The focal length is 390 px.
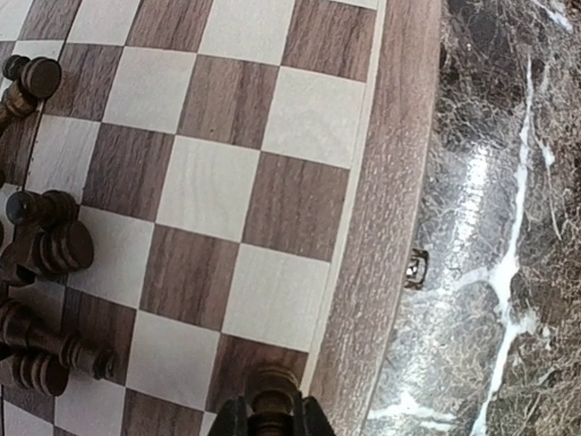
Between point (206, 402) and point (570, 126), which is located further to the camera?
point (570, 126)

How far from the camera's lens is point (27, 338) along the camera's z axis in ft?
0.359

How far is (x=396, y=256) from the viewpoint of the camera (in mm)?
124

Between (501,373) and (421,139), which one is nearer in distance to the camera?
(421,139)

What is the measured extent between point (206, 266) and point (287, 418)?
2.35 inches

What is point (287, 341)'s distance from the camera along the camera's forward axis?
0.123 meters

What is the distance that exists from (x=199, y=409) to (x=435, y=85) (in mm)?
140

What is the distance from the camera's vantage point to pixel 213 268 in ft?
0.406

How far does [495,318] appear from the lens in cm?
14.7

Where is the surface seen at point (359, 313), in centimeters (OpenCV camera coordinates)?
(2.3, 3.1, 12.3)

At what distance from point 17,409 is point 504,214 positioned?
222mm

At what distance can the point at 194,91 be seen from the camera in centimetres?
12.5

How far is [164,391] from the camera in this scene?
0.122 m

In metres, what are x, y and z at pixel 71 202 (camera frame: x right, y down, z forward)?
(-0.077, -0.005, 0.122)

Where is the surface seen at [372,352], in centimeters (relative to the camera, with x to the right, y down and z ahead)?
(2.8, 4.5, 12.3)

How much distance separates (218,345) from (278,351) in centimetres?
2.0

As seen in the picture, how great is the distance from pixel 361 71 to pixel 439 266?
8.1 centimetres

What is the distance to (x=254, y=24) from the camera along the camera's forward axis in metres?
0.126

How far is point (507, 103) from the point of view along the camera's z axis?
14.9 cm

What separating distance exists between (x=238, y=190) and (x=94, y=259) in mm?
57
